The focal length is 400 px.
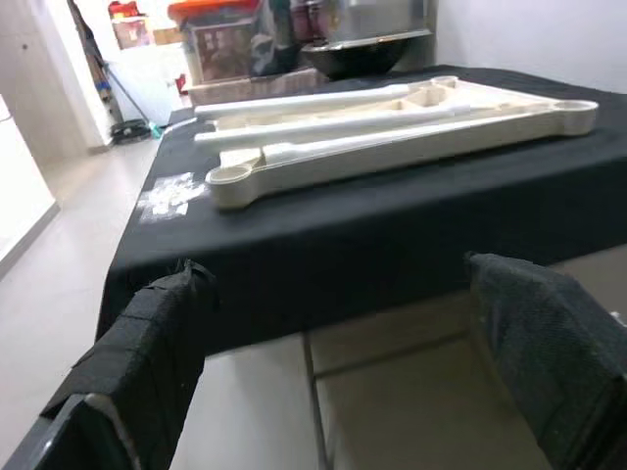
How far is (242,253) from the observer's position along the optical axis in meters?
0.365

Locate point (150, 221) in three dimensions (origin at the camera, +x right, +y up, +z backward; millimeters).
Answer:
(-183, 15, -440)

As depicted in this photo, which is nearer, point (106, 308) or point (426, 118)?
point (106, 308)

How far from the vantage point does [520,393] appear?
0.263ft

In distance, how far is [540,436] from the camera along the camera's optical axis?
0.246 feet

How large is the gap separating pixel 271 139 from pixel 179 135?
34.7cm

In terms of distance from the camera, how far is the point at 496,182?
42.0 centimetres

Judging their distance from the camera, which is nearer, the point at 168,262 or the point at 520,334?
the point at 520,334

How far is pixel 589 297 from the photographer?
2.82 inches

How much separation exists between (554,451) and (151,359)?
72 millimetres

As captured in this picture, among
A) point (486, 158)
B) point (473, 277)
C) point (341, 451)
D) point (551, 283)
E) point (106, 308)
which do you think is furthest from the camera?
point (341, 451)

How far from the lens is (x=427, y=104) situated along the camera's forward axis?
2.485 ft

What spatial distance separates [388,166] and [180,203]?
0.832 feet

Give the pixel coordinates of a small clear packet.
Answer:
(168, 192)

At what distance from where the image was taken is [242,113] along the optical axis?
68.3 cm

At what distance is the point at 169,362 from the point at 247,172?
388 millimetres

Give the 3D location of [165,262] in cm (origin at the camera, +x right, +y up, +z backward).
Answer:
(-13.8, -2.5, -36.4)

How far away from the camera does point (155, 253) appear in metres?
0.375
